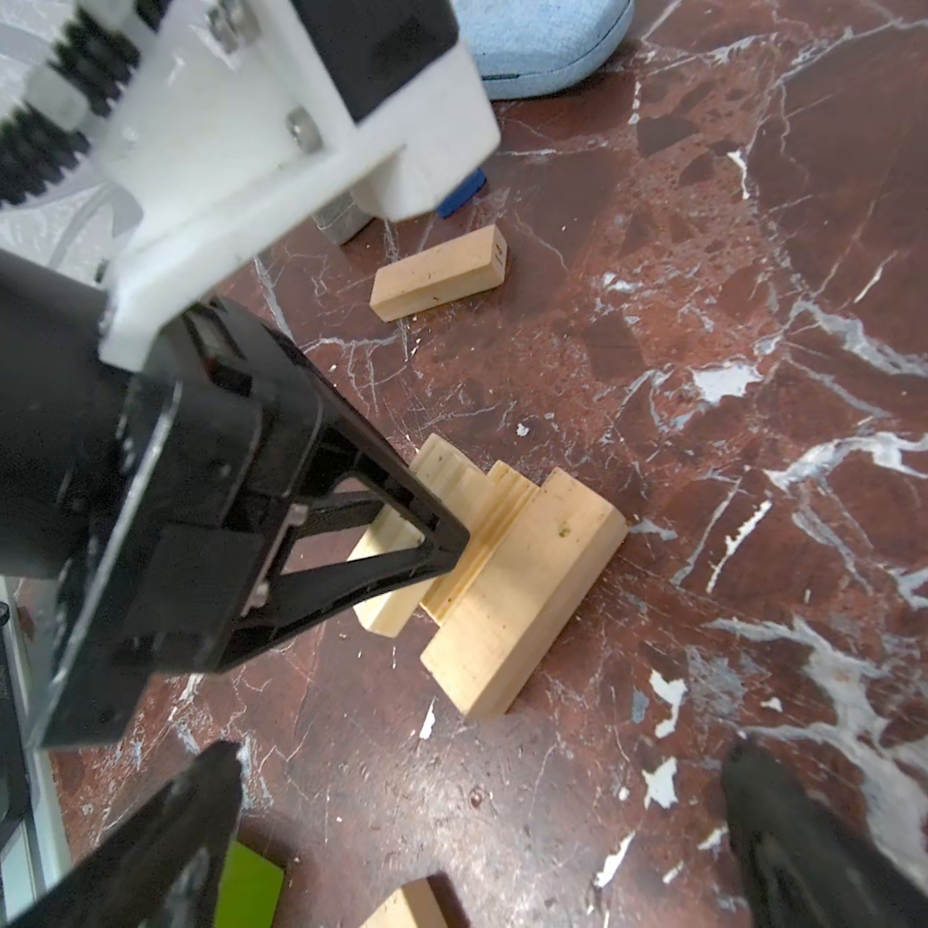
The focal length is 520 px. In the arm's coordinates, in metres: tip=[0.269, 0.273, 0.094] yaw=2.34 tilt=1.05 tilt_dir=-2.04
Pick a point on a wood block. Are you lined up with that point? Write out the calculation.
Wood block: at (461, 265)
Going straight down, the gripper lands at: (609, 765)
Gap right in the picture ≈ -0.042 m
Gap up in the picture ≈ 0.206 m
Picture right, in the arm's axes = (cos(yaw), sin(yaw)) = (cos(2.34), sin(2.34)) = (-0.696, 0.718)
Picture up, in the arm's axes = (-sin(yaw), cos(yaw)) = (-0.718, -0.696)
Move = gap right × picture right + gap up × picture up = -0.042 × (-0.696, 0.718) + 0.206 × (-0.718, -0.696) = (-0.119, -0.174) m
New position = tip + move = (0.269, 0.273) + (-0.119, -0.174) = (0.150, 0.099) m
Distance to move = √((-0.119)² + (-0.174)²) = 0.211 m
Lined up (within 0.02 m)? 0.211 ≥ 0.02, so no
